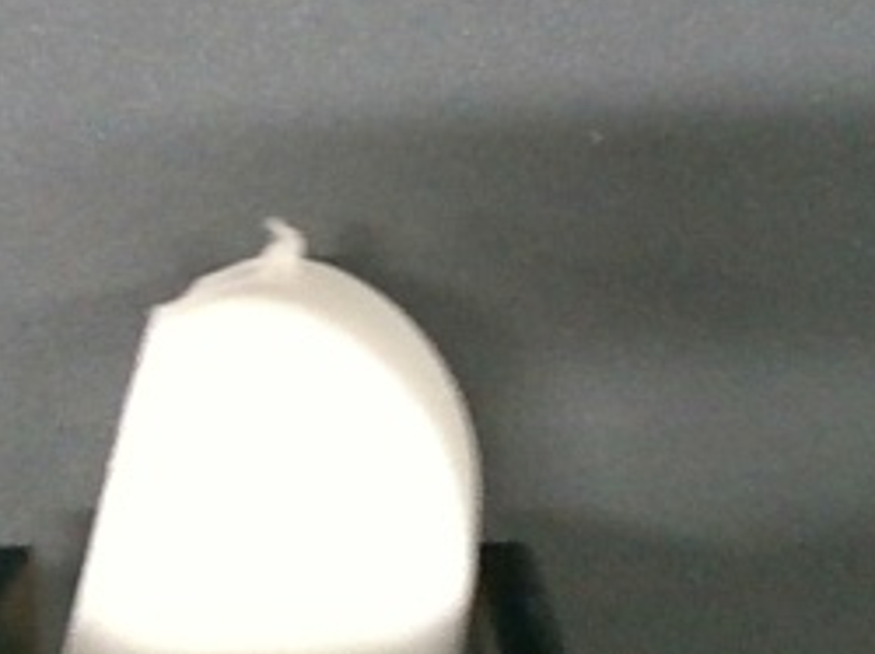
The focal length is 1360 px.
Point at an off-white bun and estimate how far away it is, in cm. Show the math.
Pixel: (260, 533)
Endpoints: (94, 508), (470, 607)
Apparent size = √((470 - 94)² + (607 - 508)²) = 389 px
Physical size ≈ 4.1 cm
Depth = focal length · physical size / apparent size = 1360 · 4.1 / 389 = 14.3 cm
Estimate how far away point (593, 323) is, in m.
0.167
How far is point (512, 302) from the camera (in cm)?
16.7
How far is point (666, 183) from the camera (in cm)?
16.4
